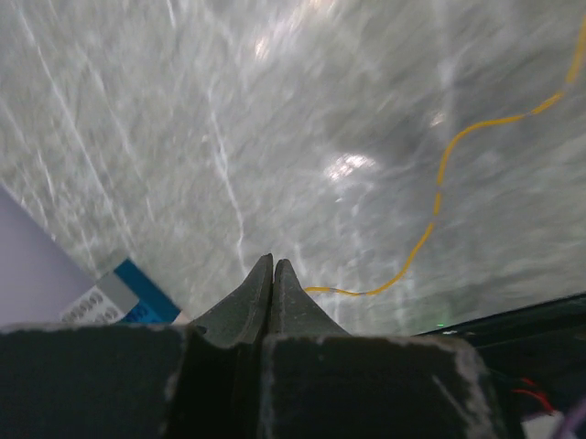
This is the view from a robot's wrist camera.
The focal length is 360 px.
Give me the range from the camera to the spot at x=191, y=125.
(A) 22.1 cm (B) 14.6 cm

A

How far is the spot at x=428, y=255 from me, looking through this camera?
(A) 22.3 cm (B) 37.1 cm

A

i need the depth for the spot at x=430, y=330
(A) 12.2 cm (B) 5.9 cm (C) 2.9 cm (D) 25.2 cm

D

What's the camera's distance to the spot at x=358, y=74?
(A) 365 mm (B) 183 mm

B

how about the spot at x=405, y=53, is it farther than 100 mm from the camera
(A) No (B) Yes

B

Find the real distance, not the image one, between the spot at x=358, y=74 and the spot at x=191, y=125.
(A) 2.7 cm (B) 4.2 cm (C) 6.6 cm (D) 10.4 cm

D

